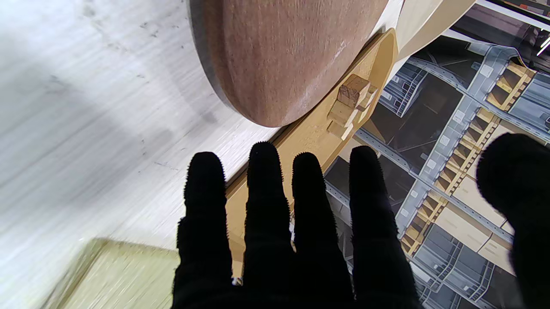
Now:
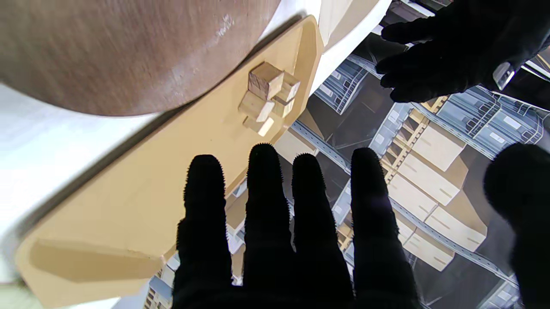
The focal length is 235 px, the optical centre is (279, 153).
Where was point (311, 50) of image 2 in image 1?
[388, 59]
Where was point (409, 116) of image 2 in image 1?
[476, 115]
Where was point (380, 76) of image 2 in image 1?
[441, 76]
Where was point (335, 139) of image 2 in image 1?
[397, 142]
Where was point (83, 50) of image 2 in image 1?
[274, 80]
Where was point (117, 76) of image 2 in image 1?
[282, 96]
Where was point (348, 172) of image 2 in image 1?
[412, 175]
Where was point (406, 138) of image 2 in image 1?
[475, 138]
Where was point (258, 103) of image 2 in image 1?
[346, 110]
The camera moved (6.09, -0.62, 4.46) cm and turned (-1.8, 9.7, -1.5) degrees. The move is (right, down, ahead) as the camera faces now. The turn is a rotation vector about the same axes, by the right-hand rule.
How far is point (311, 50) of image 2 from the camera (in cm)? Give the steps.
In image 1: (388, 59)
Lens distortion: small
Corrected for the turn = (388, 59) rotated by (1.8, -9.7, 1.5) degrees = (346, 59)
Shift in x = 346 - 311 = 35 px
Pixels from centre = 346 - 279 = 67 px
Depth = (focal length * move right - pixels from centre * move ahead) / shift = (235 * 6.09 - 67 * 4.46) / 35 = (1431.15 - 298.82) / 35 = 1132.33 / 35 = 32.4 cm
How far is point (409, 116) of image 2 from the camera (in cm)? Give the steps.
In image 1: (476, 115)
Lens distortion: small
Corrected for the turn = (476, 115) rotated by (1.8, -9.7, 1.5) degrees = (418, 116)
Shift in x = 418 - 409 = 9 px, too small to triangulate
Estimated depth: about 75.4 cm
